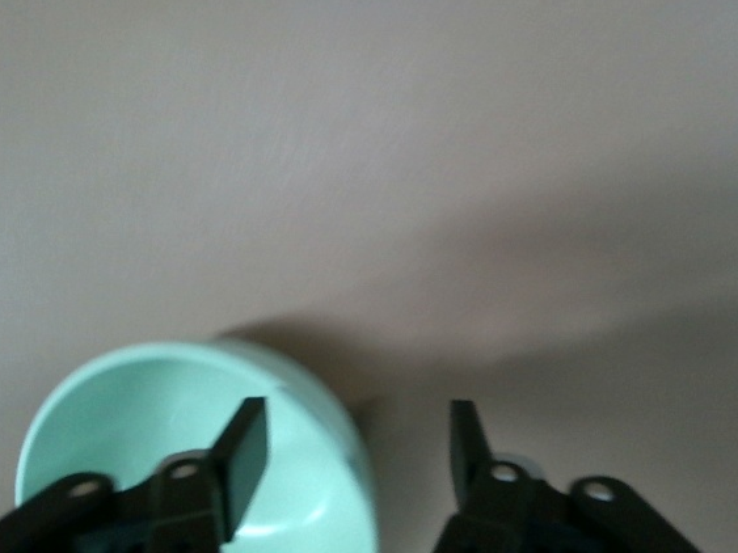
**The green bowl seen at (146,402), left or right of the fingertips, and how much?**
Probably 3.7 inches to the left.

**From the fingertips, how far forward (along the gripper axis) is the green bowl?**
Roughly 1.9 inches ahead of the tips.

